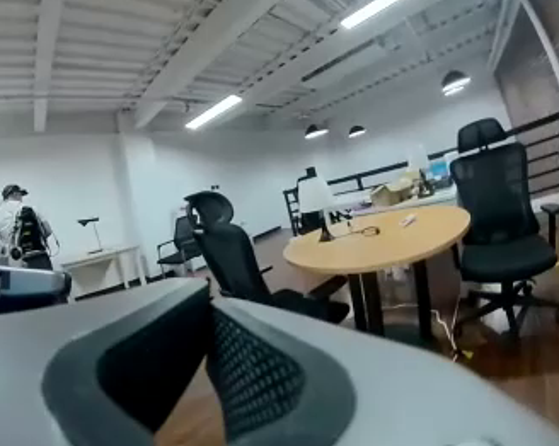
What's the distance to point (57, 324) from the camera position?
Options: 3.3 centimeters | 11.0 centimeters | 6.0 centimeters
6.0 centimeters
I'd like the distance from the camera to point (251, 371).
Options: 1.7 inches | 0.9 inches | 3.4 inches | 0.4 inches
3.4 inches
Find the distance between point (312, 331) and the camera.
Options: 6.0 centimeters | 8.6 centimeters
8.6 centimeters
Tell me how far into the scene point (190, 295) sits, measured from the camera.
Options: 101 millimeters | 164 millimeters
101 millimeters
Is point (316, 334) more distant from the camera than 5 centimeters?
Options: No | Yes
Yes
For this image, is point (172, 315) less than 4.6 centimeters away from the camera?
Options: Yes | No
No
